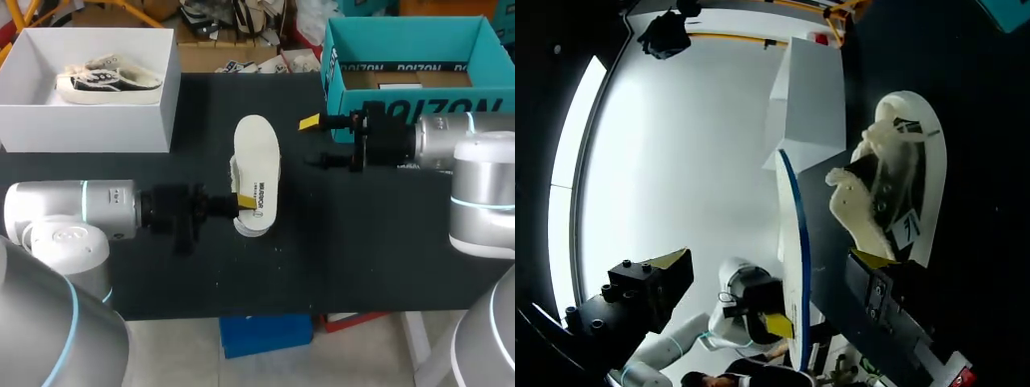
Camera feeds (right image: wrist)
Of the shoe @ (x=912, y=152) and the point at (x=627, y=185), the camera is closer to the shoe @ (x=912, y=152).
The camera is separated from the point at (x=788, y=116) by 408 mm.
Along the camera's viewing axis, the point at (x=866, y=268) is 87 mm out.
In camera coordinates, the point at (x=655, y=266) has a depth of 81 mm.
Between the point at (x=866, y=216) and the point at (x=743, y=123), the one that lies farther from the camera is the point at (x=743, y=123).
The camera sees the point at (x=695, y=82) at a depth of 1587 mm.
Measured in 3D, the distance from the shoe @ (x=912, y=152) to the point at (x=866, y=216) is 85 mm.
